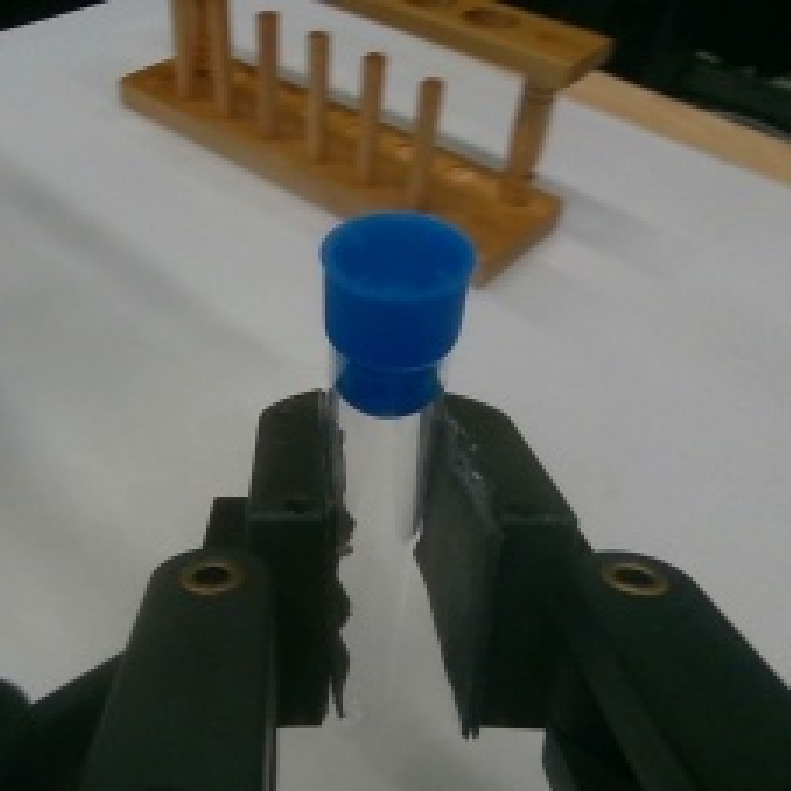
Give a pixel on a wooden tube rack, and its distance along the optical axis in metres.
(369, 96), 0.32 m
